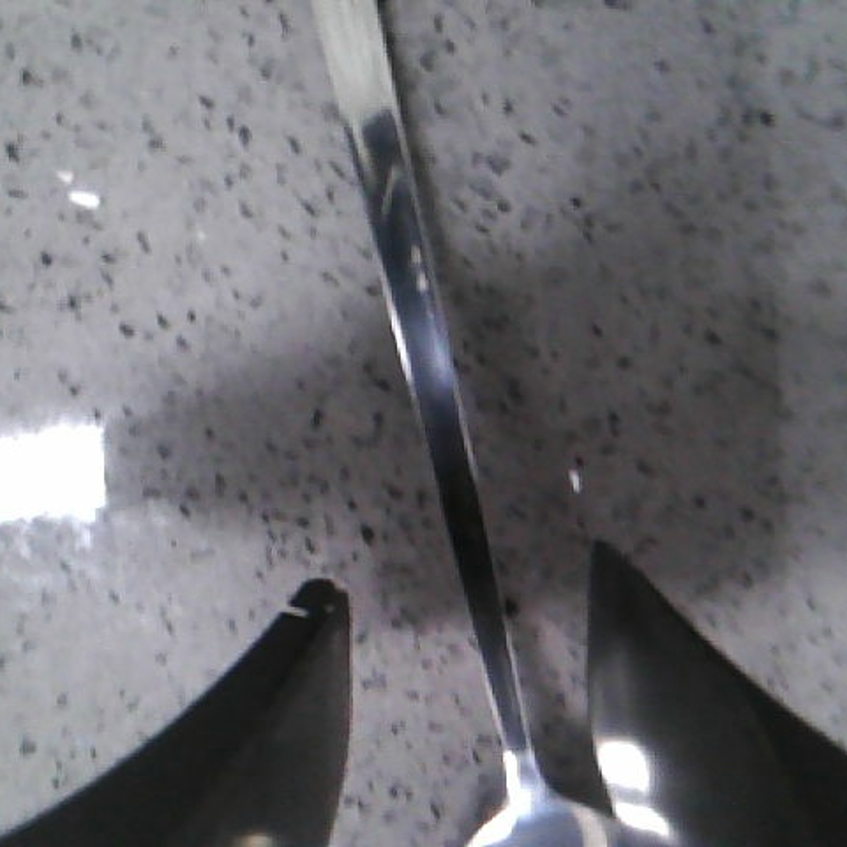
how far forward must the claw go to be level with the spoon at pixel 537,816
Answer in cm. About 2 cm
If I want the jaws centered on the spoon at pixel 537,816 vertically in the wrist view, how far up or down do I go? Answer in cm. 5 cm down
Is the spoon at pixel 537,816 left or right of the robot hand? Right
